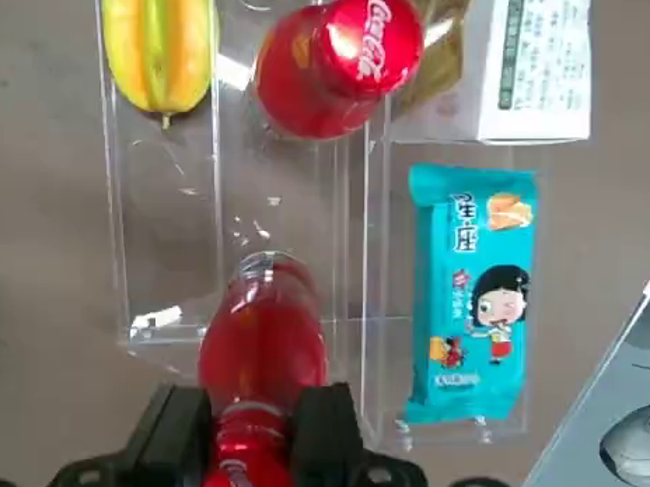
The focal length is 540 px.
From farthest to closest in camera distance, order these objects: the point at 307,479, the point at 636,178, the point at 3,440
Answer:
the point at 636,178 > the point at 3,440 > the point at 307,479

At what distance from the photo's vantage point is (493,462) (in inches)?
18.97

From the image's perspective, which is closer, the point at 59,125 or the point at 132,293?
the point at 59,125

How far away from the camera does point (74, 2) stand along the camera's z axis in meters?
0.356

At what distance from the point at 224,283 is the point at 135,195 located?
9.3 centimetres

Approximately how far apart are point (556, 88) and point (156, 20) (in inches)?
9.29

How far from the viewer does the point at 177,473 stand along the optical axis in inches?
3.93

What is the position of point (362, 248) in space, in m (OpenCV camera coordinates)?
(0.028, 0.004, 0.424)

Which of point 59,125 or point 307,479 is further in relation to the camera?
point 59,125

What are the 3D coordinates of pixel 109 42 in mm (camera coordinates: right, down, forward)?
(-132, -124, 323)

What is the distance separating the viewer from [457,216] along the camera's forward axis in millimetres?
233

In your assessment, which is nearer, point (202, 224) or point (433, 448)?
point (202, 224)

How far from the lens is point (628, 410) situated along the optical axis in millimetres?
885

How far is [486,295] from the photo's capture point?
0.241 m

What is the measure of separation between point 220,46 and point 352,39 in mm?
267

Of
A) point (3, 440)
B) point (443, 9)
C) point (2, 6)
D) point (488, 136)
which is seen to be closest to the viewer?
point (488, 136)

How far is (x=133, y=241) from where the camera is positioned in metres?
0.391

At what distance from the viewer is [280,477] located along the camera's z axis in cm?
12.2

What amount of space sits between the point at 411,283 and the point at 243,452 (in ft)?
1.074

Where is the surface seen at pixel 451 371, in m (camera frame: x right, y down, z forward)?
(0.056, 0.057, 0.245)

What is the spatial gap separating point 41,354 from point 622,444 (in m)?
0.770

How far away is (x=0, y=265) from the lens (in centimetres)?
37.7

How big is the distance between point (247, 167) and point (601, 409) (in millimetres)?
794
